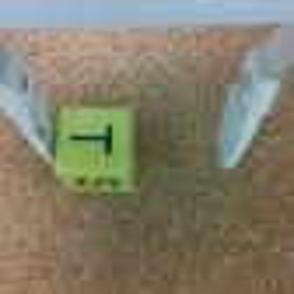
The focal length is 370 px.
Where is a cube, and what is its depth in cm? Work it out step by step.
Location: (96, 148)
Opposite edges: (57, 150), (134, 150)
Apparent size = 134 - 57 = 77 px
Real size ~ 3.5 cm
Distance = focal length * real size / apparent size = 370 * 3.5 / 77 = 16.8 cm
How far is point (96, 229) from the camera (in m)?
0.190
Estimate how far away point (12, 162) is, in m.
0.204
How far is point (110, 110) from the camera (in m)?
0.178
